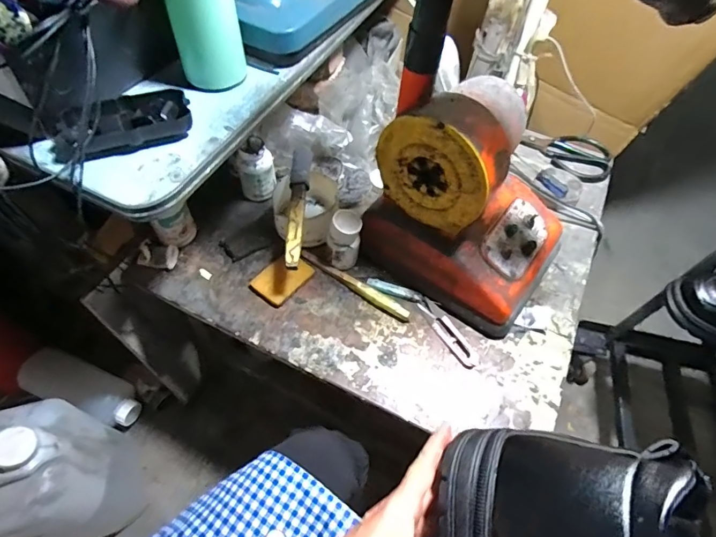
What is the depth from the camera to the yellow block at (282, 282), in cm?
54.3
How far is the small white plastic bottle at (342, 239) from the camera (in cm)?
54.5
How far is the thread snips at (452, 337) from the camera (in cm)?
52.7
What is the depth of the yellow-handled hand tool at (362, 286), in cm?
55.1
